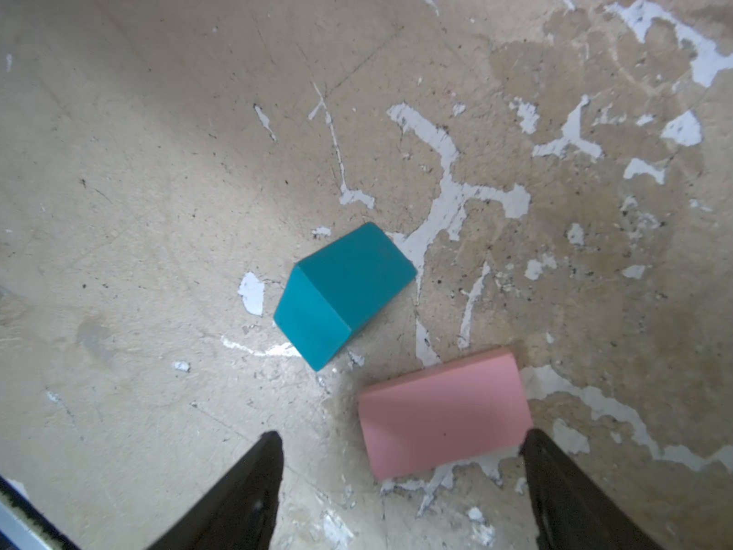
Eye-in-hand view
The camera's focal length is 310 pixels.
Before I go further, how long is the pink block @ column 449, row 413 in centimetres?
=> 6.0
